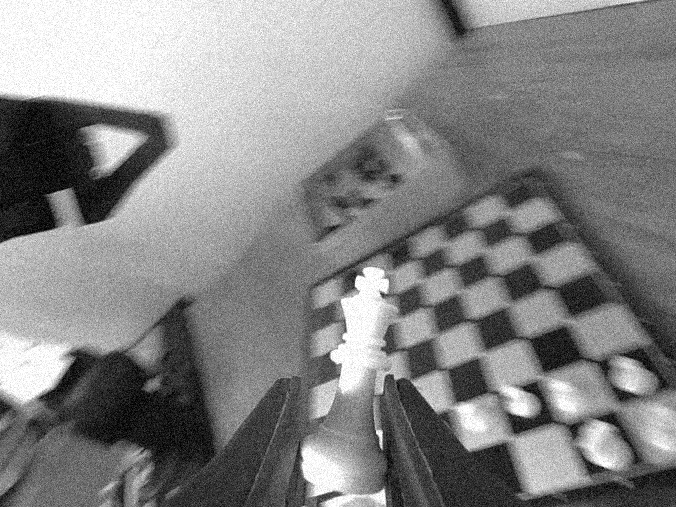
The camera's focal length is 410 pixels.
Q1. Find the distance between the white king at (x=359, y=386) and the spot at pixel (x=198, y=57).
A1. A string stretched from the white king at (x=359, y=386) to the spot at pixel (x=198, y=57) would measure 675 mm.

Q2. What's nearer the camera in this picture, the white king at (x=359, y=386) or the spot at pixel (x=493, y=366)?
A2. Of the white king at (x=359, y=386) and the spot at pixel (x=493, y=366), the one in front from the camera's view is the white king at (x=359, y=386).

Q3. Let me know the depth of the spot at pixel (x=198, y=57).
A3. Judging by eye, the spot at pixel (x=198, y=57) is 634 mm from the camera.

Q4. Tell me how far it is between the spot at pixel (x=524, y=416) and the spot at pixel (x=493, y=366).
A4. The segment joining the spot at pixel (x=524, y=416) and the spot at pixel (x=493, y=366) has a length of 42 mm.

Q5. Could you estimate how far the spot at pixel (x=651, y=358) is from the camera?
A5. The camera is separated from the spot at pixel (x=651, y=358) by 238 mm.

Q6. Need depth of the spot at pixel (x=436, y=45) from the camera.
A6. Seen from the camera, the spot at pixel (x=436, y=45) lies at a depth of 792 mm.

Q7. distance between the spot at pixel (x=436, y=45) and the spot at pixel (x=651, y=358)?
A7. The direct distance between the spot at pixel (x=436, y=45) and the spot at pixel (x=651, y=358) works out to 722 mm.

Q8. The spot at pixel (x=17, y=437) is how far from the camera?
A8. The camera sees the spot at pixel (x=17, y=437) at a depth of 697 mm.

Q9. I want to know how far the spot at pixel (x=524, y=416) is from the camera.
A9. The spot at pixel (x=524, y=416) lies at roughly 259 mm from the camera.

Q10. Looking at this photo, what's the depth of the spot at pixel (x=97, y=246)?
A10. Looking through the camera, the spot at pixel (x=97, y=246) is about 666 mm away.

